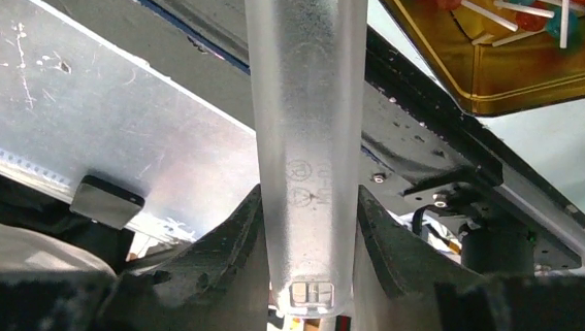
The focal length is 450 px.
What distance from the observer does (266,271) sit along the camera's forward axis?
0.394 ft

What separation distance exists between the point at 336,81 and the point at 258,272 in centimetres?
4.8

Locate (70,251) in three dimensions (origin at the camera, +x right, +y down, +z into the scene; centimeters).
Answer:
(-43.0, 16.5, 89.2)

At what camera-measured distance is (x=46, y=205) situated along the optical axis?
2.880ft

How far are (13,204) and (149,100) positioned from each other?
2.051 feet

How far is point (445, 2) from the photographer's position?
0.203 meters

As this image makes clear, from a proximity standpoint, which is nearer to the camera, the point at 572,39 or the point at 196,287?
the point at 196,287

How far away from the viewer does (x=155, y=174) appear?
51.4 centimetres

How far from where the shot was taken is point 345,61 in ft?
0.295

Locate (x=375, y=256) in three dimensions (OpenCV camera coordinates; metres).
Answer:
(0.016, 0.018, 0.087)

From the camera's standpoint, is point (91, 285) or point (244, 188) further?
point (244, 188)

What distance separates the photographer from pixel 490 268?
37.6cm

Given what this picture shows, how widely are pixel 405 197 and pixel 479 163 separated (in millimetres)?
79

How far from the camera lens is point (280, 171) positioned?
0.107 m

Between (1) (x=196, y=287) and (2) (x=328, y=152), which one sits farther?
(2) (x=328, y=152)

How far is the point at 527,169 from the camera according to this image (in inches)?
14.20

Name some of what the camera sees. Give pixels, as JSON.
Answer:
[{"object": "clear plastic scoop", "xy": [303, 44]}]
